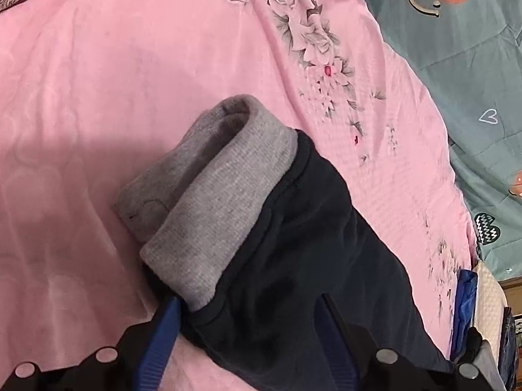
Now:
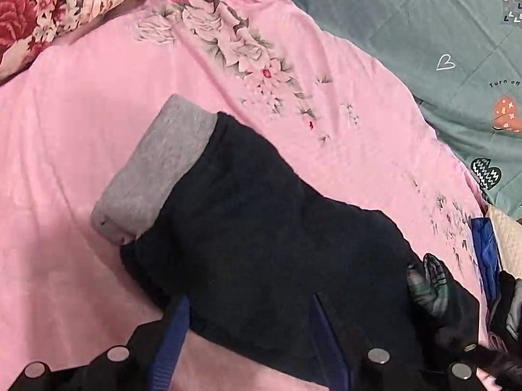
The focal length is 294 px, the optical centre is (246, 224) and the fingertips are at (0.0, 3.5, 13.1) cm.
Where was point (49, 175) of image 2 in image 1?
[69, 126]
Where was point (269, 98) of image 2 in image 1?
[325, 99]
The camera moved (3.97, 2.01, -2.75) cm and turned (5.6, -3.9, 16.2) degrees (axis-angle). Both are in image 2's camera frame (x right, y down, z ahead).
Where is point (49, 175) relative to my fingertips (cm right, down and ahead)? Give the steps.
Same point in image 1: (69, 126)
Lens distortion: too large to triangulate
Depth ≈ 15.7 cm
Right of the camera ≈ -12.8 cm
Down from the camera ≈ -3.2 cm
Offset = (right, down, depth) − fingertips = (-12.8, -3.2, 15.7) − (0.0, 3.5, 13.1) = (-12.8, -6.7, 2.6) cm
Between the fingers? no
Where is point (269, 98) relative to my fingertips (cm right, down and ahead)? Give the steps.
Same point in image 1: (325, 99)
Lens distortion: large, but it mostly cancels out here
Without the rotation = (325, 99) rotated by (-5.6, 3.9, -16.2) degrees = (310, 110)
Parallax in x = 310 − 269 = 41 px
Pixels from centre = 310 − 246 = 64 px
Depth = (focal length × move right − pixels from centre × move ahead) / parallax = (294 × 3.97 − 64 × (-2.75)) / 41 = (1167.18 − (-176)) / 41 = 1343.18 / 41 = 32.8 cm
Right of the camera ≈ 2.8 cm
Down from the camera ≈ -15.1 cm
Offset = (right, down, depth) − fingertips = (2.8, -15.1, 32.8) − (0.0, 3.5, 13.1) = (2.8, -18.6, 19.7) cm
Between the fingers? no
